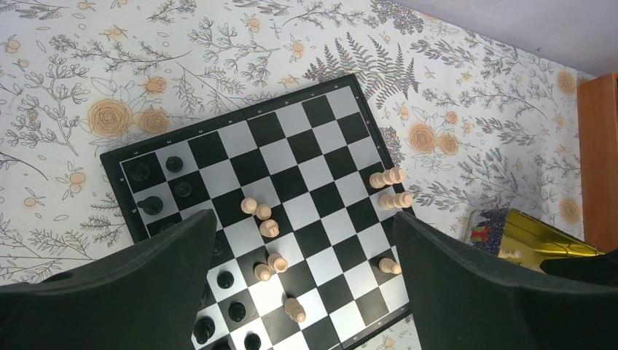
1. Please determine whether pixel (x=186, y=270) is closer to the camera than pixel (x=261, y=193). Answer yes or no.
Yes.
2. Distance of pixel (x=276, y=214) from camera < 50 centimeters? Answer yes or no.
Yes.
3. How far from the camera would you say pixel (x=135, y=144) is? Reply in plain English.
Depth: 30.0 centimeters.
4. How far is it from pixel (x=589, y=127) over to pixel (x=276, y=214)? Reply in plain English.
Straight line: 49.5 centimeters.
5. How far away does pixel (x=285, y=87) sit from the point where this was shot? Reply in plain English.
Maybe 36.4 centimeters.
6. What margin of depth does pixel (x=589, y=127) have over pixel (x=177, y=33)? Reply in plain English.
Pixel (x=589, y=127) is 13.2 centimeters farther back.
